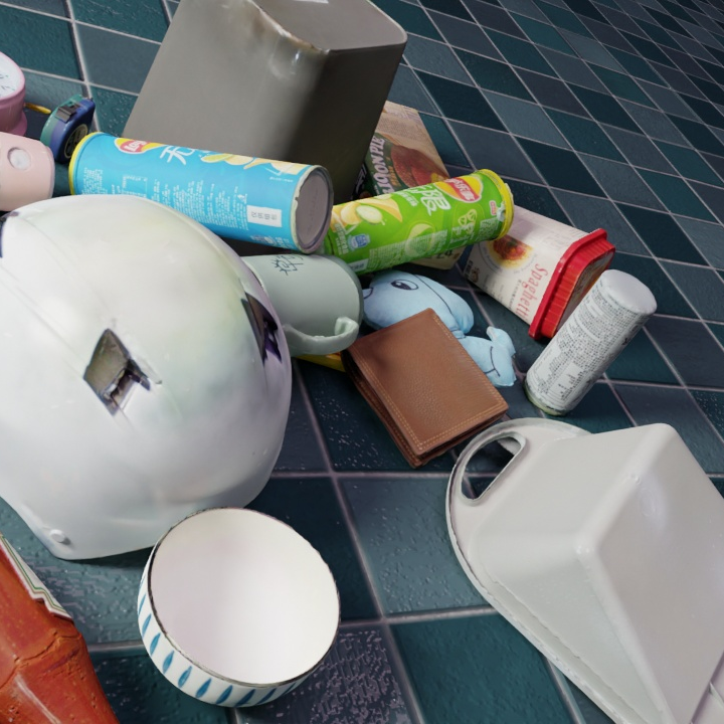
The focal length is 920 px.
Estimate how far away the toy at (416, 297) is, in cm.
86.9
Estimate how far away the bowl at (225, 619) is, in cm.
54.4
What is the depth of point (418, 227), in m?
0.839
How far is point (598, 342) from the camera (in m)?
0.840
